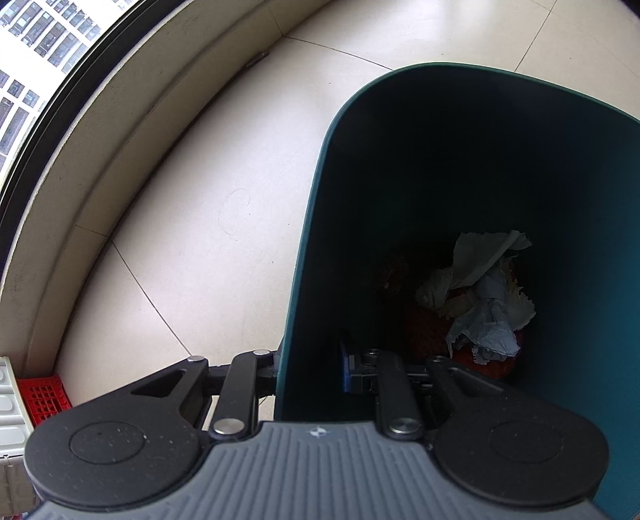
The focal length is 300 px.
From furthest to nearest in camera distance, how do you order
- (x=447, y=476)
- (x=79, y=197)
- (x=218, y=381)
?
1. (x=79, y=197)
2. (x=218, y=381)
3. (x=447, y=476)

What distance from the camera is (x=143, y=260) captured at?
499 mm

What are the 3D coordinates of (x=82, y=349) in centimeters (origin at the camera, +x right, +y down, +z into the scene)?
(-51.9, 19.8, 51.5)

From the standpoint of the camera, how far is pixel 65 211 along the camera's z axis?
0.37m

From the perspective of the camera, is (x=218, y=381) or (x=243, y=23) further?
(x=243, y=23)

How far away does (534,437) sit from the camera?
4.6 centimetres

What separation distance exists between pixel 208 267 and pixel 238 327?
0.11 m

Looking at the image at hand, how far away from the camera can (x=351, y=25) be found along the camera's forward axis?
1.594ft

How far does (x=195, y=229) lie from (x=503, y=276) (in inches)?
17.78

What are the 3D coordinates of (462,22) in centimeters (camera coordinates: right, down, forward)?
(31.4, -50.1, 42.6)

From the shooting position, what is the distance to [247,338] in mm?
421

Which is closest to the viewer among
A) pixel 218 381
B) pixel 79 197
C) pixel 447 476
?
pixel 447 476

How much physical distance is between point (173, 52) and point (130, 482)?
1.864 ft

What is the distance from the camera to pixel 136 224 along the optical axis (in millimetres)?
516

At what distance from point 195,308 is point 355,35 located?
0.59 meters

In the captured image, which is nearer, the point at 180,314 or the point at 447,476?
the point at 447,476

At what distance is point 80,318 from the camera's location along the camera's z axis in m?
0.53

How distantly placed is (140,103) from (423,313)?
52.4 centimetres

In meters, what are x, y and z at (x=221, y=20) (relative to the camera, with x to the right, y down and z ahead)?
(-0.170, -0.448, 0.410)

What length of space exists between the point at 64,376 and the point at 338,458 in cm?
82.7

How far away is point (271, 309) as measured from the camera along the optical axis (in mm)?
419

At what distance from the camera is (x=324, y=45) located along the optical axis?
49.2 cm
